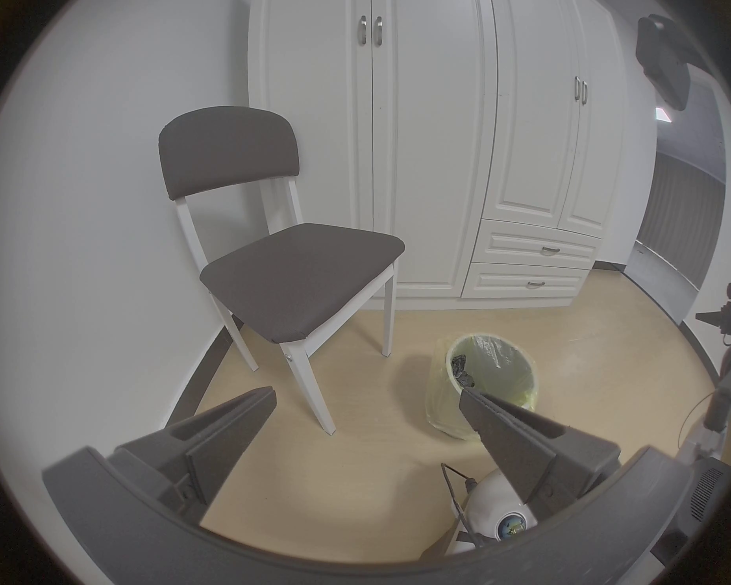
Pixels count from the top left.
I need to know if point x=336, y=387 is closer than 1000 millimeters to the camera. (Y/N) Y
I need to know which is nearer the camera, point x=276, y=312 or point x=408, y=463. point x=276, y=312
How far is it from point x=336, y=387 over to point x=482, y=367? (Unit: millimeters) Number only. 449
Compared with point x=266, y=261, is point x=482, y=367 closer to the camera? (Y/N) N
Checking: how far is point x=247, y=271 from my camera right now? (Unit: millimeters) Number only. 378
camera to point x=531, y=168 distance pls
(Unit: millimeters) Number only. 530
